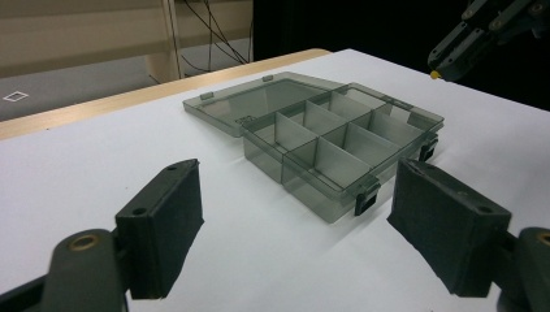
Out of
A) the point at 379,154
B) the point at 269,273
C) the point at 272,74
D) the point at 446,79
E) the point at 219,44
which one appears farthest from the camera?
the point at 219,44

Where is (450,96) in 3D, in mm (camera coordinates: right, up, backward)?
(295, 100, -471)

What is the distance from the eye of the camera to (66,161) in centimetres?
29.2

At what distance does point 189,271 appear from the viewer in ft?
0.670

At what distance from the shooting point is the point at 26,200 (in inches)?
9.72

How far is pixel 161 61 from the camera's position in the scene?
1847 millimetres

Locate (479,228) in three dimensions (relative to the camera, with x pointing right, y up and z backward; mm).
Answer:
(49, -17, -67)

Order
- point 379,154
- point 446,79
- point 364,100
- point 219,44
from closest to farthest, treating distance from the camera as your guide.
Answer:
1. point 446,79
2. point 379,154
3. point 364,100
4. point 219,44

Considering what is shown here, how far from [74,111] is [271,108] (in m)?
0.296

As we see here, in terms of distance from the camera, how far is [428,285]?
0.205 metres

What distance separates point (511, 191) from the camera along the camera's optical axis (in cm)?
28.9

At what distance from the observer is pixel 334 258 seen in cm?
21.9

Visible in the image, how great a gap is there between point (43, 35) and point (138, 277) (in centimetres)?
169.0

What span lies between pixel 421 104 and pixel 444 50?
8.76 inches

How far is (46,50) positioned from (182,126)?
1426 mm

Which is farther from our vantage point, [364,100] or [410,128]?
[364,100]

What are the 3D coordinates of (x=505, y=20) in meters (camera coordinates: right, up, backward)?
(0.171, 0.101, -0.208)

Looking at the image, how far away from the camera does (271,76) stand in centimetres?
49.0

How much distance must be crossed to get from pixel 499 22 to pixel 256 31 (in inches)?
58.48

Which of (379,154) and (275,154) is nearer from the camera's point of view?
(275,154)

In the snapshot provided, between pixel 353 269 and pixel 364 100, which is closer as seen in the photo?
pixel 353 269

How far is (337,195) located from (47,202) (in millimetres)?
251

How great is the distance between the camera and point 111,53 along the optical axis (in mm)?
1483
